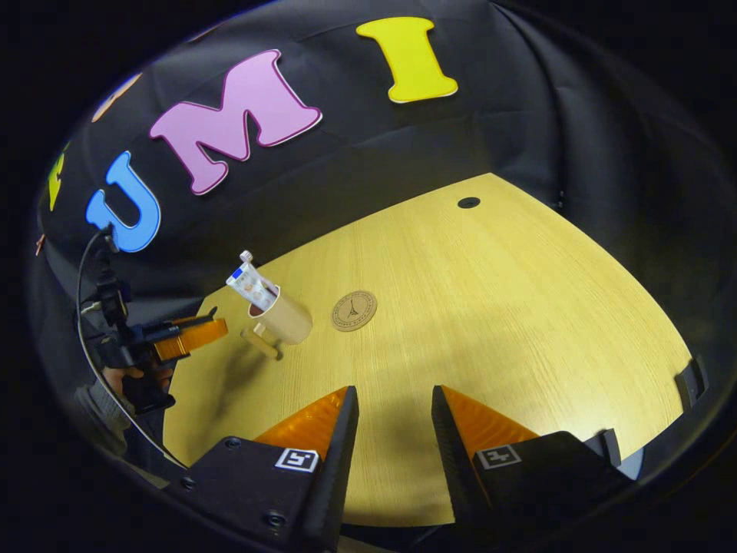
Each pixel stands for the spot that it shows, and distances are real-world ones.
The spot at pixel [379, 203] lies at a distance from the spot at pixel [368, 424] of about 58.1 centimetres.
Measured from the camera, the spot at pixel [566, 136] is 35.6 centimetres away.
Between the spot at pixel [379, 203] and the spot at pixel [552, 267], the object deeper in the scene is the spot at pixel [379, 203].
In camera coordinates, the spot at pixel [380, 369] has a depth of 31.7 centimetres.
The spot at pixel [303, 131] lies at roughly 43.9 centimetres from the camera.
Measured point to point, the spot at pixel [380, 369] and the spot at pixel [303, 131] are 54.0 centimetres apart.
